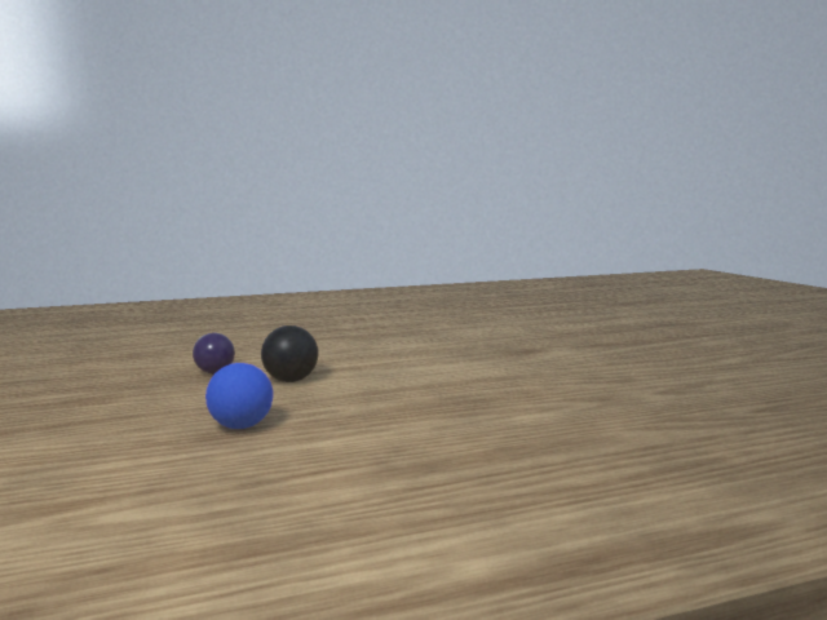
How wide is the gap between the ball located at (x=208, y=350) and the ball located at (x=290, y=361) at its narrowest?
0.04 m

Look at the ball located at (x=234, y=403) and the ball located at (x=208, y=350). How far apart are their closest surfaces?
0.11 m

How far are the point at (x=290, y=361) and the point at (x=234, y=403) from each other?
0.12 m

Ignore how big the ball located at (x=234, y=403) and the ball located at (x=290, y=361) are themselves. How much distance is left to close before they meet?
0.06 m

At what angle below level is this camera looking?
11°

